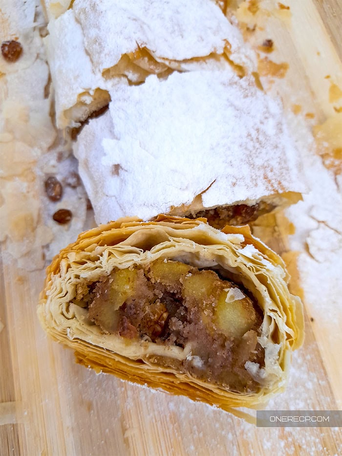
<question>Give me the difference in range between the spot at pixel [187, 57] and the diced apple chunk seen at [234, 315], the first being farther. (in cm) Roughly is fine. Tell me briefly.</question>
<answer>Close to 5 cm.</answer>
<question>Say how far the spot at pixel [329, 301] is from the cinnamon sugar filling seen at [182, 319]. (in cm) Roughly is fine. Answer in a sentence.</question>
<answer>It comes to 10 cm.</answer>
<question>Camera-to-cinnamon sugar filling seen at [182, 319] range in cm? Roughly is fine. Tell me briefly.</question>
<answer>About 25 cm from the camera.</answer>
<question>From this vantage point, how far off is the spot at pixel [329, 301] in cm? Roughly is fine. Answer in a sentence.</question>
<answer>The depth is 32 cm.</answer>
<question>Taking 70 cm as the threshold, is the spot at pixel [273, 114] beyond it from the camera?</question>
<answer>No.</answer>
<question>dist the diced apple chunk seen at [234, 315] to the spot at pixel [273, 114] in cm? Roughly is fine. Tell me briefly.</question>
<answer>Around 11 cm, point to point.</answer>
